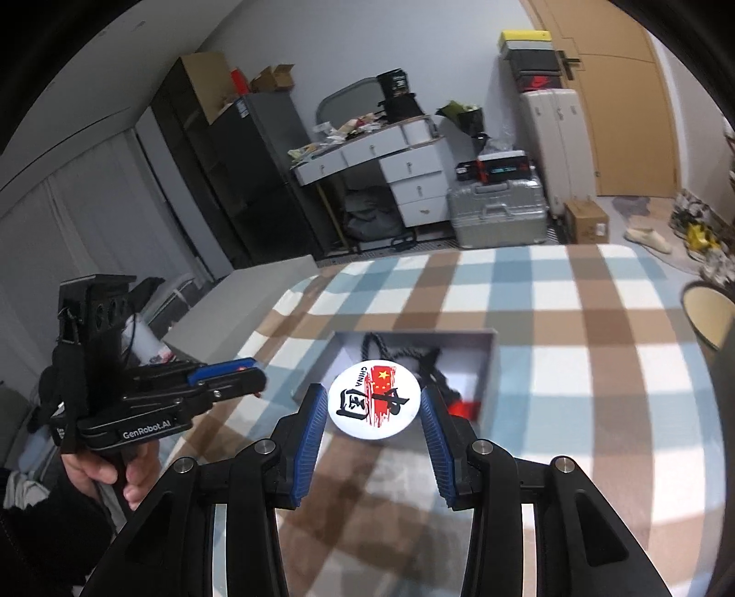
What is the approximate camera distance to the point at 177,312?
143.7cm

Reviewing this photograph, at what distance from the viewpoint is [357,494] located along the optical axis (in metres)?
0.220

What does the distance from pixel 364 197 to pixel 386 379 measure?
192.6 centimetres

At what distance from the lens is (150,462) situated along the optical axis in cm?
15.6

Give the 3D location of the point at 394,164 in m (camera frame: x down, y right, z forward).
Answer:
(-0.864, 0.109, 1.416)

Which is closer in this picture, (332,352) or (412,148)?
(332,352)

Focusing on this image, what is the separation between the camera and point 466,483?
2.60 inches

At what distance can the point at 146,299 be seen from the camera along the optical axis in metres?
1.762

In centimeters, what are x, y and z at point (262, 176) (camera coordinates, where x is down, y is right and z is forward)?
(-103.5, -81.9, 174.5)

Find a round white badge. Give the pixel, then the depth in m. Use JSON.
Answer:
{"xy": [375, 403], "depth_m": 0.122}

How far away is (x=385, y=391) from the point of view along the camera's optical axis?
0.125 m

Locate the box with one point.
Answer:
(487,363)

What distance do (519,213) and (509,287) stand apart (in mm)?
979

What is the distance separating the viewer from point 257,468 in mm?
67

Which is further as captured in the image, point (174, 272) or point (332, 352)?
point (174, 272)

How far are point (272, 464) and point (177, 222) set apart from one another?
3.483 meters

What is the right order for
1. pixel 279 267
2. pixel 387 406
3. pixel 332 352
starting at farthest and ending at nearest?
1. pixel 279 267
2. pixel 332 352
3. pixel 387 406

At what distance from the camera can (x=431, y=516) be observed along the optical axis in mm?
183

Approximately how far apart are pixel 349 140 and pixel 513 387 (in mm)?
1643
